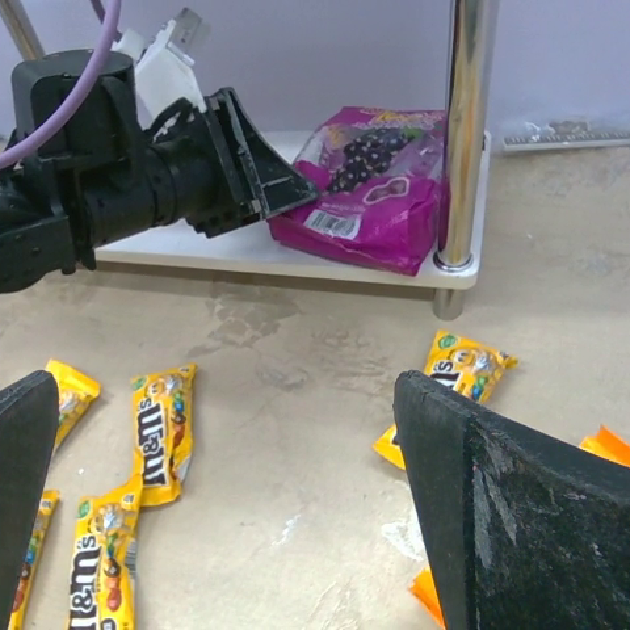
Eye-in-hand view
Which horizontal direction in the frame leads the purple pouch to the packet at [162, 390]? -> left
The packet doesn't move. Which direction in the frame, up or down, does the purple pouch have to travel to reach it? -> down
